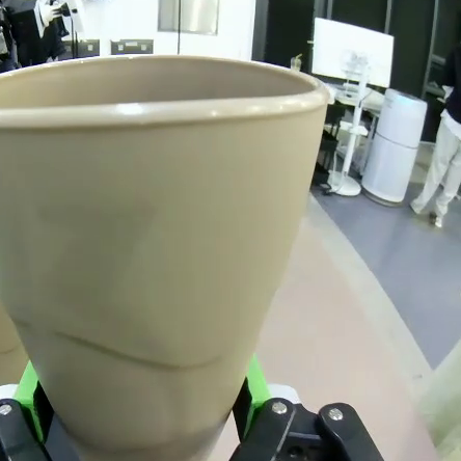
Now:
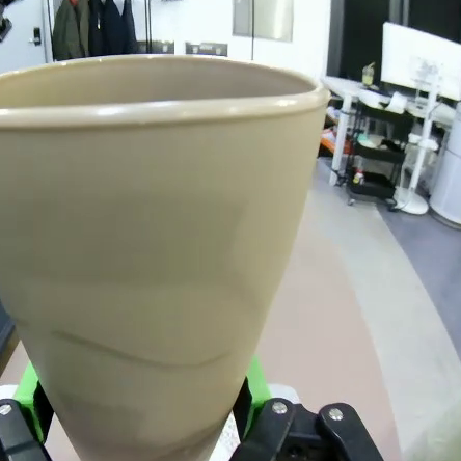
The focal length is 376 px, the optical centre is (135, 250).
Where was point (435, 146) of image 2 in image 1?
[365, 132]
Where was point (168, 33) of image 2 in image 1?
[93, 32]
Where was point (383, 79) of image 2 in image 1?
[314, 71]
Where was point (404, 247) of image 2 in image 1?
[343, 229]
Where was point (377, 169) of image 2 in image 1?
hidden
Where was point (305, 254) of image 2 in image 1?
[331, 292]
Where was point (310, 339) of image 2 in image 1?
[359, 364]
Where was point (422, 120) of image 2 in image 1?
[352, 108]
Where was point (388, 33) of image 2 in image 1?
[319, 28]
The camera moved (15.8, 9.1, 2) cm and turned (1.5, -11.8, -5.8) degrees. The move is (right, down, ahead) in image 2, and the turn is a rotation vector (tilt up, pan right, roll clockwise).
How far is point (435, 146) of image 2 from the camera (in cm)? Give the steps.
In image 1: (365, 132)
Lens distortion: too large to triangulate
Estimated depth: about 184.7 cm
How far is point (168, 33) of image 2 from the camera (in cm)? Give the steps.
In image 1: (93, 32)
Lens distortion: too large to triangulate
Estimated depth: about 330.0 cm
